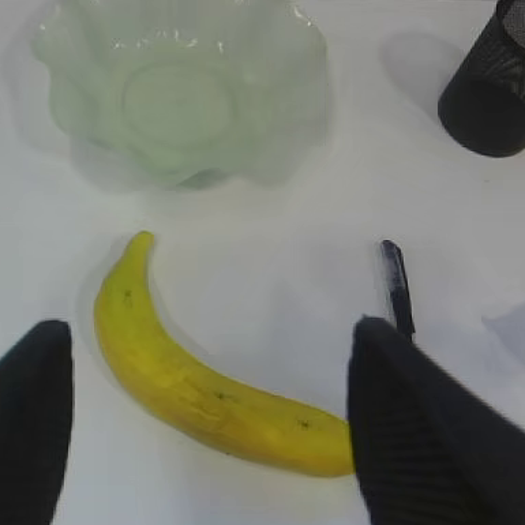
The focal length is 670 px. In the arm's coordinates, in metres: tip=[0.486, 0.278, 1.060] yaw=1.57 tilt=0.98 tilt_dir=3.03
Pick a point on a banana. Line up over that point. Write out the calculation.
Banana: at (254, 424)
Where the gripper would land: below the image
Error right in the image ~ 0.067 m
Error up in the image ~ 0.059 m
Image right, in the arm's axes = (cos(yaw), sin(yaw)) = (cos(1.57), sin(1.57)) = (0.001, 1.000)
Image up, in the arm's axes = (-sin(yaw), cos(yaw)) = (-1.000, 0.001)
Move = error right * image right + error up * image up = 0.067 * (0.001, 1.000) + 0.059 * (-1.000, 0.001) = (-0.059, 0.067) m
New position = tip + move = (0.486, 0.278) + (-0.059, 0.067) = (0.427, 0.345) m
Length of the move = sqrt((-0.059)**2 + 0.067**2) = 0.089 m
Lined up before the move (within 0.02 m)? 0.089 >= 0.02, so no
